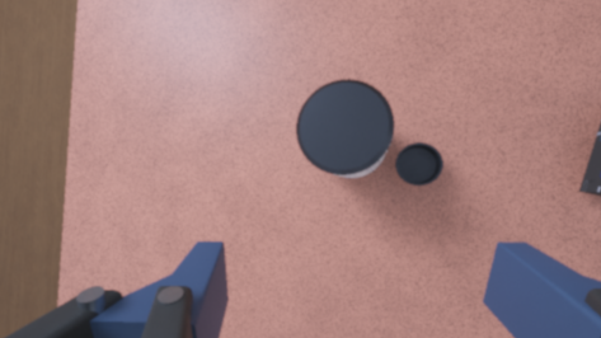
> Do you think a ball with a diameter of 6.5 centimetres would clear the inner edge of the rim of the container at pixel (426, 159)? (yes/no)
no
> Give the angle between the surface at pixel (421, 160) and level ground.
0 degrees
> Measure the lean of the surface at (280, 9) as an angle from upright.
90 degrees
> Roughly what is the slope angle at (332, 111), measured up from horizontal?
0 degrees
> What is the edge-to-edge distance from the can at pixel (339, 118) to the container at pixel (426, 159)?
1.1 centimetres
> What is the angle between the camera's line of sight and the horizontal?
77 degrees
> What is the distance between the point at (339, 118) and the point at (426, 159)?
13.2 centimetres
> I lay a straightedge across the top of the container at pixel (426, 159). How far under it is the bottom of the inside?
1.6 centimetres
